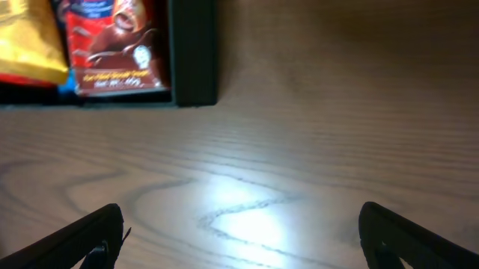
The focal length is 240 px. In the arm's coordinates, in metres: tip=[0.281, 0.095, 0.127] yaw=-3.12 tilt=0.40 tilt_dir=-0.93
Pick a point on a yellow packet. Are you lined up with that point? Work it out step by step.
Yellow packet: pixel (32, 57)
Where the gripper would land: (272, 155)
Gap right in the image: about -0.169 m
Gap up in the image: about 0.081 m
Image right, in the arm's axes = (cos(yaw), sin(yaw)) = (cos(-3.12), sin(-3.12)) = (-1.000, -0.022)
Image up, in the arm's axes = (-sin(yaw), cos(yaw)) = (0.022, -1.000)
Move = gap right * image right + gap up * image up = -0.169 * (-1.000, -0.022) + 0.081 * (0.022, -1.000) = (0.171, -0.077) m
Target = tip + move = (0.281, 0.095) + (0.171, -0.077) = (0.452, 0.018) m
Distance to move = sqrt(0.171^2 + (-0.077)^2) = 0.188 m
Lined up (within 0.02 m)? 0.188 >= 0.02, so no
